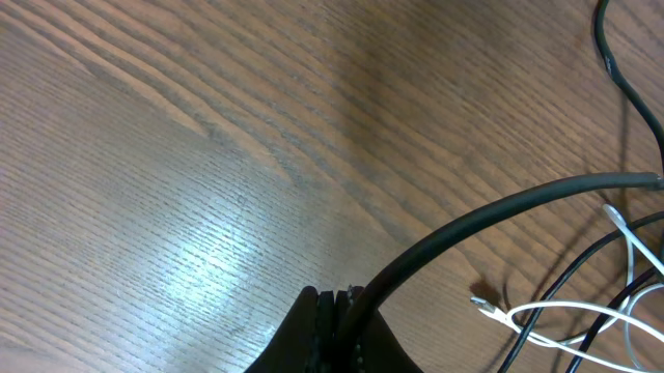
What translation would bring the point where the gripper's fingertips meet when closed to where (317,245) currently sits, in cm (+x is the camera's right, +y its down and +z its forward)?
(-1.0, 0.5, 13.0)

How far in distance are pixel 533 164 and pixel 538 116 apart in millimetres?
32

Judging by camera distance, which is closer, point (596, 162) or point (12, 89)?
point (12, 89)

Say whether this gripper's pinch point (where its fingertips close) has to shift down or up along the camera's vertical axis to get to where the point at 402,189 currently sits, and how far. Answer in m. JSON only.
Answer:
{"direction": "up", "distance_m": 0.032}

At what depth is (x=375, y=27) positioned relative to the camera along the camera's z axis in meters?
0.207

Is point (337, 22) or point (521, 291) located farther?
point (521, 291)

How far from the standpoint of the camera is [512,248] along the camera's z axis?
23.7 cm

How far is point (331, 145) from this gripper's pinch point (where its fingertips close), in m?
0.135

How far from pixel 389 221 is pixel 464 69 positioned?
109mm

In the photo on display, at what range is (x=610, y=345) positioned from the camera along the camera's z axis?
0.255 m

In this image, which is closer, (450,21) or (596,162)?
(450,21)

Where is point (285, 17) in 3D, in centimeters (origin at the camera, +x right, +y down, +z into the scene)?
(-3.0, -10.3, 20.2)

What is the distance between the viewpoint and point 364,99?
0.700 ft

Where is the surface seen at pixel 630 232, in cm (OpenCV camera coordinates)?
(21.3, 3.3, 24.0)

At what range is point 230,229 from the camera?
0.721 ft

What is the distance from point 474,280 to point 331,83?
168mm

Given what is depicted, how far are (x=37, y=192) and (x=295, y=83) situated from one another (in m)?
0.174

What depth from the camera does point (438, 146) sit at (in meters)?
0.221

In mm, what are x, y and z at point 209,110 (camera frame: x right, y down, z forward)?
(-78, -47, 207)

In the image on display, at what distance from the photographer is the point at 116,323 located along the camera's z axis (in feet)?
0.736

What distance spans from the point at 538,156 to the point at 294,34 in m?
0.180

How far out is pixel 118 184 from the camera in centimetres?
21.0

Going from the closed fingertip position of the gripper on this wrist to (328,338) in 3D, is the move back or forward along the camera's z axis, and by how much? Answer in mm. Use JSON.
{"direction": "back", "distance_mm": 21}

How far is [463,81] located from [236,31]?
0.476ft

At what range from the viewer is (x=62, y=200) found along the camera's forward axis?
8.24 inches
